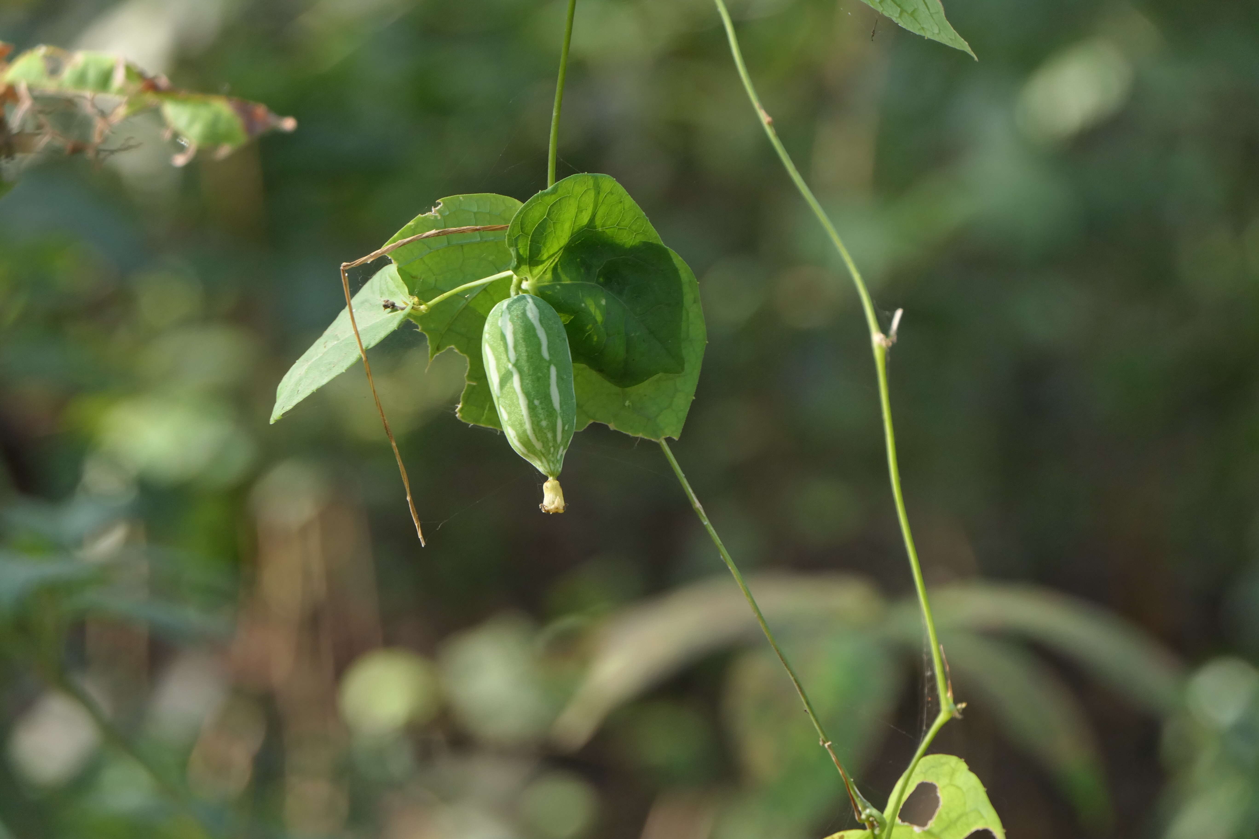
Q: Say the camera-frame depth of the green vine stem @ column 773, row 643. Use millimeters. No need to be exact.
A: Around 288 millimetres.
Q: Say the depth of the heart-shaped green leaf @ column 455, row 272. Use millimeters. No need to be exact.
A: Around 298 millimetres.
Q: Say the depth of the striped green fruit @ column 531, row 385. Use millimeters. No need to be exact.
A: Around 271 millimetres.
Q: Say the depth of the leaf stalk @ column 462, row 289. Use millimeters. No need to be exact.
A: Around 298 millimetres.
